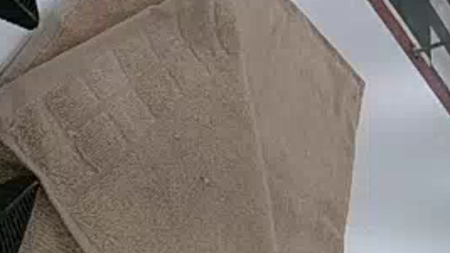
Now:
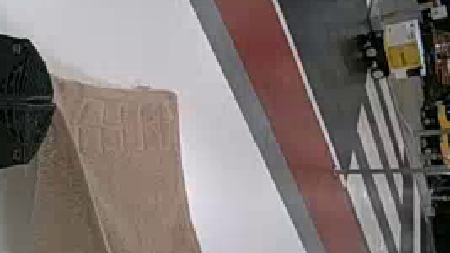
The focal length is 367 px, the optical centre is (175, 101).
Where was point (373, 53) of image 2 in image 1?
out of view
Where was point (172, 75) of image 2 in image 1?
out of view
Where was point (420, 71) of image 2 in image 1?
out of view
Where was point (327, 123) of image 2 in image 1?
[395, 3]
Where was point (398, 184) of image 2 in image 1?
out of view
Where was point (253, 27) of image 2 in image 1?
out of view
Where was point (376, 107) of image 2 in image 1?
out of view
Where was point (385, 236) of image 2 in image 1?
out of view
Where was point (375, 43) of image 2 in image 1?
out of view
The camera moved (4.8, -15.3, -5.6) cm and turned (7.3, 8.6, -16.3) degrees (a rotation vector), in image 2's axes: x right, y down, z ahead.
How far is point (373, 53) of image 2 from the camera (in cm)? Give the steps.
Same point in image 1: out of view, so can't triangulate
Depth ≈ 525.7 cm
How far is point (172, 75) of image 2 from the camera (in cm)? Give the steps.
Same point in image 1: out of view, so can't triangulate
Depth ≈ 47.9 cm
